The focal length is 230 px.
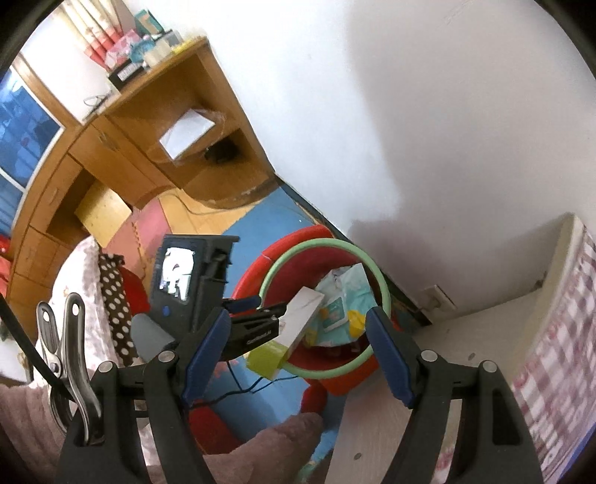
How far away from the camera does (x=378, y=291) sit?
38.9 cm

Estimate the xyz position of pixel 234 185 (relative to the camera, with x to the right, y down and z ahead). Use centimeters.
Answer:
(-31.7, -31.2, 105.5)

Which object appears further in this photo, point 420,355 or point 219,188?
point 219,188

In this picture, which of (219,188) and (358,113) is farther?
(219,188)

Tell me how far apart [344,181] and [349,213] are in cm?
14.1

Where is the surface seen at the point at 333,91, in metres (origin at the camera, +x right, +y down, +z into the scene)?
(0.052, -0.242, 0.287)

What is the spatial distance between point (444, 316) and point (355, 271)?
0.34 meters

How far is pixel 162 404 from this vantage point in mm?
46

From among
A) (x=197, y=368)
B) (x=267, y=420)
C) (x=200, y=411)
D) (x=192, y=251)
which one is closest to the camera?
(x=197, y=368)

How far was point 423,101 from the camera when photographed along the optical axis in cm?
18.1

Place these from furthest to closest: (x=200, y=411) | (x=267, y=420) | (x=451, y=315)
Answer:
1. (x=267, y=420)
2. (x=200, y=411)
3. (x=451, y=315)

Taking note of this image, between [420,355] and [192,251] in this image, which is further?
[192,251]

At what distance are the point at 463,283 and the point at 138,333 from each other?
19.71 inches

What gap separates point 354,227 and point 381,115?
1.455ft

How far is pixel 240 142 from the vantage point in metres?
0.93

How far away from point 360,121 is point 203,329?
340 mm

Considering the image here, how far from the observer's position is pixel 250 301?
301 mm

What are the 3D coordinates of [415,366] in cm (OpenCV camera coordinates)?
(4.3, 4.3, 7.0)

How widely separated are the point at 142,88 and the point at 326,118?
592mm

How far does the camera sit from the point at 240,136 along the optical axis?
2.766 feet

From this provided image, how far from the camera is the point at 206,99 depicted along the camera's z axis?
0.73 m

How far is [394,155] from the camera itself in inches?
11.78

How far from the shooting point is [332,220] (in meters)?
0.82
